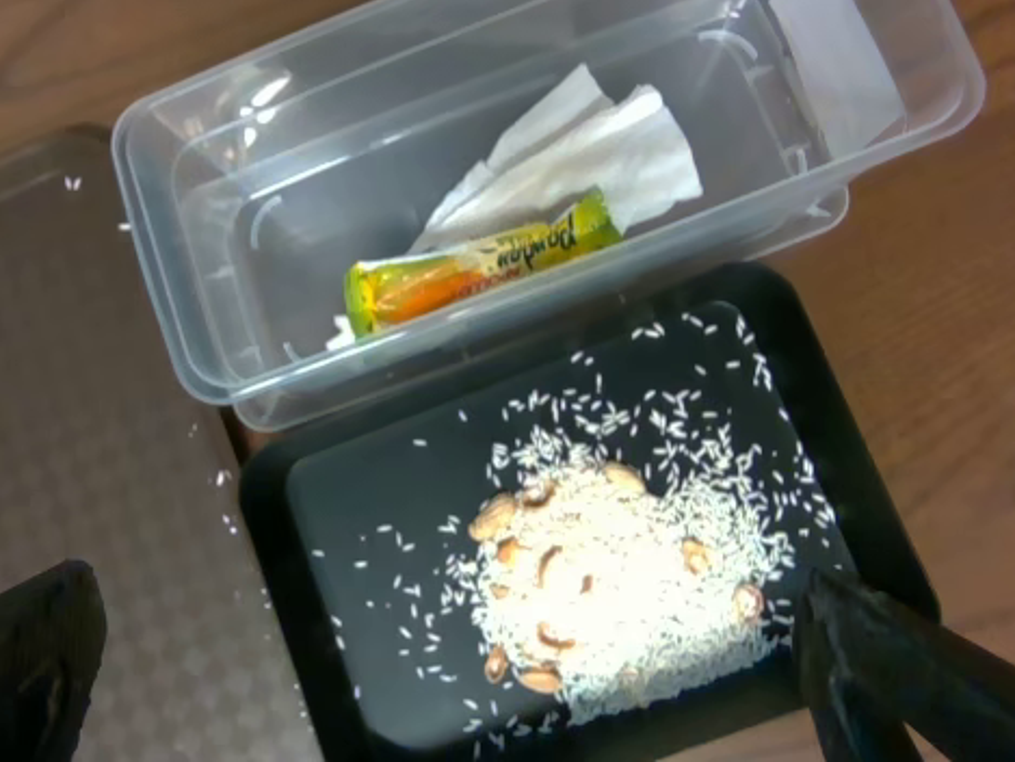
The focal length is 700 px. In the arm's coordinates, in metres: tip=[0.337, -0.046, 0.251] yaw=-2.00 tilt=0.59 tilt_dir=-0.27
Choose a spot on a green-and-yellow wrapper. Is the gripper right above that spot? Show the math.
Green-and-yellow wrapper: pixel (399, 286)
Where the gripper would land: (494, 521)
Error right in the image ≈ -0.043 m
Error up in the image ≈ 0.109 m
Image right, in the arm's axes = (cos(yaw), sin(yaw)) = (cos(-2.00), sin(-2.00)) = (-0.416, -0.909)
Image up, in the arm's axes = (-sin(yaw), cos(yaw)) = (0.909, -0.416)
Move = error right · image right + error up · image up = -0.043 · (-0.416, -0.909) + 0.109 · (0.909, -0.416) = (0.117, -0.006) m
New position = tip + move = (0.337, -0.046) + (0.117, -0.006) = (0.454, -0.052) m
Length of the move = √(0.117² + (-0.006)²) = 0.117 m
Lined up (within 0.02 m)? 0.117 ≥ 0.02, so no
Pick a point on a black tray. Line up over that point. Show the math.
Black tray: pixel (347, 479)
Where the gripper would land: (494, 521)
Error right in the image ≈ -0.074 m
Error up in the image ≈ 0.020 m
Image right, in the arm's axes = (cos(yaw), sin(yaw)) = (cos(-2.00), sin(-2.00)) = (-0.416, -0.909)
Image up, in the arm's axes = (-sin(yaw), cos(yaw)) = (0.909, -0.416)
Move = error right · image right + error up · image up = -0.074 · (-0.416, -0.909) + 0.020 · (0.909, -0.416) = (0.049, 0.059) m
New position = tip + move = (0.337, -0.046) + (0.049, 0.059) = (0.386, 0.013) m
Length of the move = √(0.049² + 0.059²) = 0.077 m
Already lined up (within 0.02 m)? 0.077 ≥ 0.02, so no
